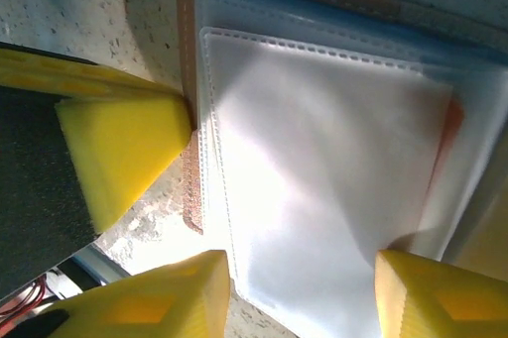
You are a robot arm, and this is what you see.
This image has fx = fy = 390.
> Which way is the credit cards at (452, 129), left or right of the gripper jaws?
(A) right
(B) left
(A) right
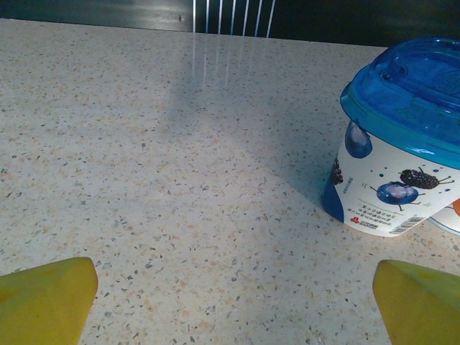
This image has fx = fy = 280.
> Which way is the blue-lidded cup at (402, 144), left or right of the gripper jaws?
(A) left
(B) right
(B) right
